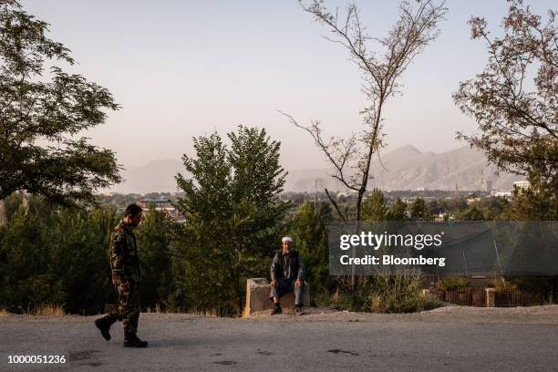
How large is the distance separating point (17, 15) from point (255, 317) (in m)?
15.6

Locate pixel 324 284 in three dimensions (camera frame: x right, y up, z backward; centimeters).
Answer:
(376, -824, -4684)

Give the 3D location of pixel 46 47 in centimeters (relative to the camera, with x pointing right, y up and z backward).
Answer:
(-868, 515, -2095)

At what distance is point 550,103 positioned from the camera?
55.1 ft

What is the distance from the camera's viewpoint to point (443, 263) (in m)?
43.4

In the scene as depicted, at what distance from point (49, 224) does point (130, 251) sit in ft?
192

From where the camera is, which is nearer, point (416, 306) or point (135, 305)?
point (135, 305)

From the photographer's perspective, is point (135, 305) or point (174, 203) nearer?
point (135, 305)

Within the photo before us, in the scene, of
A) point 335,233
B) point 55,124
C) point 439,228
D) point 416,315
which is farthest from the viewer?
point 439,228

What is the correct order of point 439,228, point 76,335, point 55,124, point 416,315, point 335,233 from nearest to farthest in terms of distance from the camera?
point 76,335 → point 416,315 → point 55,124 → point 335,233 → point 439,228

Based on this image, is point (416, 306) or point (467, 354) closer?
point (467, 354)

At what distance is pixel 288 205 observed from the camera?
3184 centimetres

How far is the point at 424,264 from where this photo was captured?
115 feet

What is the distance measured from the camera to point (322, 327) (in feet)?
29.6

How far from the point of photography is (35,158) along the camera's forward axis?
20.2m

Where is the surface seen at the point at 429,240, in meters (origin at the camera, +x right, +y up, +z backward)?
(10.67, -3.84, -39.78)

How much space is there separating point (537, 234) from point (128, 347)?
29.9m

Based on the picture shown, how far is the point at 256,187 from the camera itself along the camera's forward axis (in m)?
31.8

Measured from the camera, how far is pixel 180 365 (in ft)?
21.6

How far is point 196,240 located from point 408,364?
23.6m

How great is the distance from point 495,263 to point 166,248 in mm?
26792

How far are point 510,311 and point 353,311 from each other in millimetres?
3035

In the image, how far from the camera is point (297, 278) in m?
10.7
